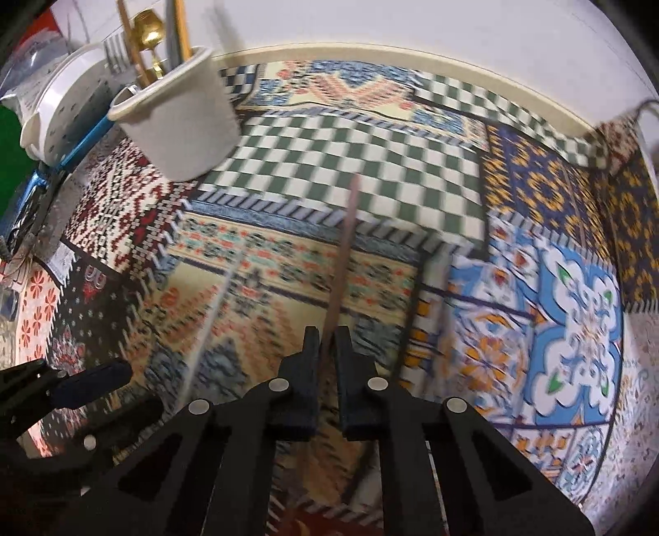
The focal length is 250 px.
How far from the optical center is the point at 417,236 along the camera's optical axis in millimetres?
144

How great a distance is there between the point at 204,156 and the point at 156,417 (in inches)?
7.19

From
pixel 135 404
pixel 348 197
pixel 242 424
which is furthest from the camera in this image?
pixel 348 197

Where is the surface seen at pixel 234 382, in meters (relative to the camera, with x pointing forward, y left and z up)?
(0.124, 0.048, -0.060)

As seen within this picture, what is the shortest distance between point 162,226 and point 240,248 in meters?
0.080

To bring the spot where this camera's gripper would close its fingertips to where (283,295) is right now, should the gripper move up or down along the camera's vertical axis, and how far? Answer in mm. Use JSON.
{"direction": "up", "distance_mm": 24}

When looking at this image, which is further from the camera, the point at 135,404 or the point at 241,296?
the point at 241,296

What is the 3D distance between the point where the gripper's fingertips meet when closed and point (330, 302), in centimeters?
2.1

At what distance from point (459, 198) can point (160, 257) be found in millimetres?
216

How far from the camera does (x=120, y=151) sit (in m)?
0.236

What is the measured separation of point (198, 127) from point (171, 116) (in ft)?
0.082

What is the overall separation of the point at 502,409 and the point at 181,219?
24.8 centimetres

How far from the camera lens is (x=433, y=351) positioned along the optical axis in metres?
0.119

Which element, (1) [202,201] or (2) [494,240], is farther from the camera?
(1) [202,201]

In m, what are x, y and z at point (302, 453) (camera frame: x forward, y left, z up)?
(0.107, 0.010, -0.094)

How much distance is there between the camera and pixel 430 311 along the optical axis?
0.416 ft

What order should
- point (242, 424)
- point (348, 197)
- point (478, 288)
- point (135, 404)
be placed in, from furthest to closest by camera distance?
point (348, 197) > point (478, 288) > point (135, 404) > point (242, 424)

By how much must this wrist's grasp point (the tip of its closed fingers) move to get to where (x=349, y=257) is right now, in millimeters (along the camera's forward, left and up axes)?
(14, -15, 45)

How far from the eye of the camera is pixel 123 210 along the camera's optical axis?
0.607 ft

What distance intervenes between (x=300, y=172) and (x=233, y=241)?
0.220 ft

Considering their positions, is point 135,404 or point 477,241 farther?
point 477,241

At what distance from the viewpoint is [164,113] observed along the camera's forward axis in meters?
0.118

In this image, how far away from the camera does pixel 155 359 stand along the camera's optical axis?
0.132 m

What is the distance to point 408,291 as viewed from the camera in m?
0.132

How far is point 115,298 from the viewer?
15.2 centimetres

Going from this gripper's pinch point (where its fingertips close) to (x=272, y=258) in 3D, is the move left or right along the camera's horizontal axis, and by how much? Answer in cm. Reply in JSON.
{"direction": "left", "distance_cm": 3.0}

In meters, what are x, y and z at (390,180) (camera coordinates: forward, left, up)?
(0.160, -0.046, 0.062)
